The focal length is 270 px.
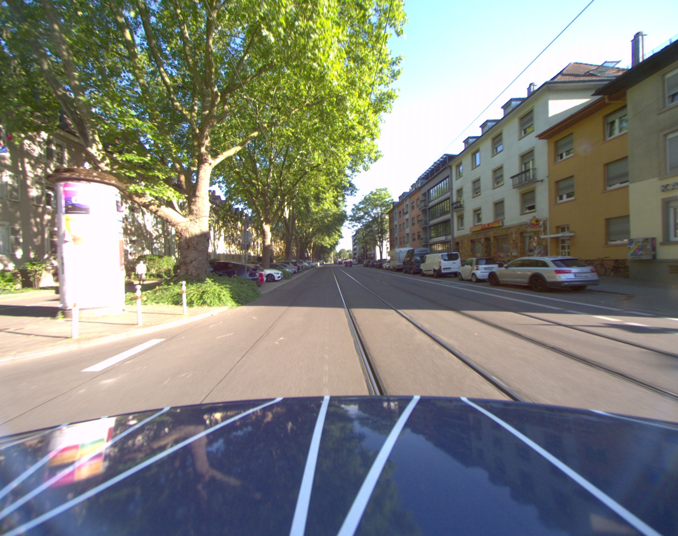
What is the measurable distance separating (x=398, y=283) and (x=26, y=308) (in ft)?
57.7

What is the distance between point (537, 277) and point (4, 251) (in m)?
26.4

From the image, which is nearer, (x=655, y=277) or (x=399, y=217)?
(x=655, y=277)

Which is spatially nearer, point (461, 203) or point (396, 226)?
point (461, 203)

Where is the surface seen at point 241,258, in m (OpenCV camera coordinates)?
(-19.58, -1.93, 51.96)

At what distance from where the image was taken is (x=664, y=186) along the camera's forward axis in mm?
12303

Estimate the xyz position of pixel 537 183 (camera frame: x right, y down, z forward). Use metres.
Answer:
(14.91, -6.37, 20.70)

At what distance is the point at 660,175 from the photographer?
41.3ft

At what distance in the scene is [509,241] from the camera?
80.0 ft

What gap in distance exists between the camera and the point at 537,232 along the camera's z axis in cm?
2078

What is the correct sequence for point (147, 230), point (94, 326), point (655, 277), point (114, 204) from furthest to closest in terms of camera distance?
point (147, 230) > point (655, 277) > point (114, 204) > point (94, 326)

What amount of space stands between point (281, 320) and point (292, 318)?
0.31 metres

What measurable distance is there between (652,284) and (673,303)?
4.67 metres

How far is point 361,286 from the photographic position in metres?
16.3

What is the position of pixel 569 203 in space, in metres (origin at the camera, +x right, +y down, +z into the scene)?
(15.03, -4.25, 18.05)

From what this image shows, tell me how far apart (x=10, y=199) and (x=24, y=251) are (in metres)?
2.88

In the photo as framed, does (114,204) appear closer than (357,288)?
Yes

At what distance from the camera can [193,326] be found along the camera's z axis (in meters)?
7.04

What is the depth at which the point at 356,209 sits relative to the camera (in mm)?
66143

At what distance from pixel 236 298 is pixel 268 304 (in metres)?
1.26

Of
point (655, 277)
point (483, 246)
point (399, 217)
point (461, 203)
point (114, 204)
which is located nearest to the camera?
point (114, 204)

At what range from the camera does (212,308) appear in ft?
29.0

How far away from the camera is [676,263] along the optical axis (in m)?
12.2
